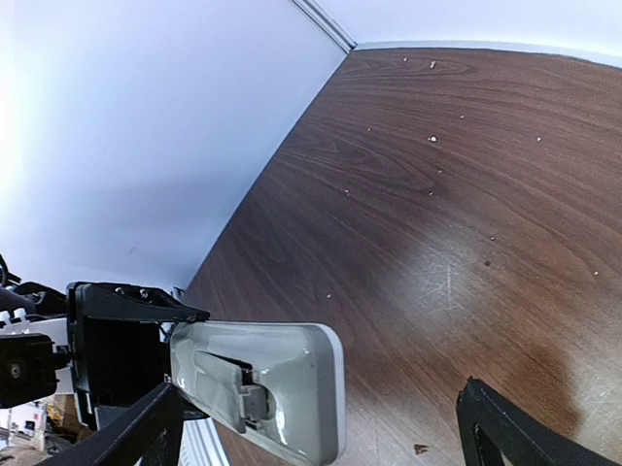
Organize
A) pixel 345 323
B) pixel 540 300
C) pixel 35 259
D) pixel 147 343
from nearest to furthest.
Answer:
pixel 147 343 < pixel 540 300 < pixel 345 323 < pixel 35 259

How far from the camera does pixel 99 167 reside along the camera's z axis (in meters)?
0.564

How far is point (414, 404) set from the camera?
266 millimetres

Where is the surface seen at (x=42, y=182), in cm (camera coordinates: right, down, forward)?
(-56.2, -10.1, 51.0)

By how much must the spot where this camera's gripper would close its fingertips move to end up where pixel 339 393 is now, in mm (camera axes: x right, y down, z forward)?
(5, -6, -2)

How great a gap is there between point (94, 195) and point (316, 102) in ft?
1.665

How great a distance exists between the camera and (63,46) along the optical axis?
1.410ft

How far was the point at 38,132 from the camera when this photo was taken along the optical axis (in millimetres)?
471

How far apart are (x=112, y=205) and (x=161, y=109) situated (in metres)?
0.227

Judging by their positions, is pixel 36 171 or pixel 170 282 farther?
pixel 170 282

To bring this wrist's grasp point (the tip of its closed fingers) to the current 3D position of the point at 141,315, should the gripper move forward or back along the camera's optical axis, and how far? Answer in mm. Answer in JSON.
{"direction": "forward", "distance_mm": 75}

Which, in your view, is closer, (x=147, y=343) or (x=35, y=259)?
(x=147, y=343)

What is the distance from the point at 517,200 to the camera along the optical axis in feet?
0.915

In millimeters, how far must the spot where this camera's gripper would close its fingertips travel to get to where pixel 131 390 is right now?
167

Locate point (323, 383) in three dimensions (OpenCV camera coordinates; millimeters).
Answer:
(2, 44, 88)

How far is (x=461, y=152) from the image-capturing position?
0.351 meters

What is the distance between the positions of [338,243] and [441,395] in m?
0.234

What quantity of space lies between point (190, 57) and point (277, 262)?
0.445 meters

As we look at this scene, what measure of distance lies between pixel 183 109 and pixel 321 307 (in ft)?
1.585

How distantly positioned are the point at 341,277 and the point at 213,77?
1.605 ft

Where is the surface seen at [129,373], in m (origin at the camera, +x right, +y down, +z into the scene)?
(-0.128, 0.098, 0.188)

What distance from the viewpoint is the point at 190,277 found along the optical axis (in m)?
0.762

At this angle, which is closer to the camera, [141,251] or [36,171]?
[36,171]

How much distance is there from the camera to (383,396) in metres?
0.291

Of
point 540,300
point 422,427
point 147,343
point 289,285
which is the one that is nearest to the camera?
point 147,343

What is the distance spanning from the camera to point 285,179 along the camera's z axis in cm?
60.2

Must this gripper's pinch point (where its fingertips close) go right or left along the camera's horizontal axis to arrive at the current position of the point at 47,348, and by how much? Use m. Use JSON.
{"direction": "left", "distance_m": 0.146}
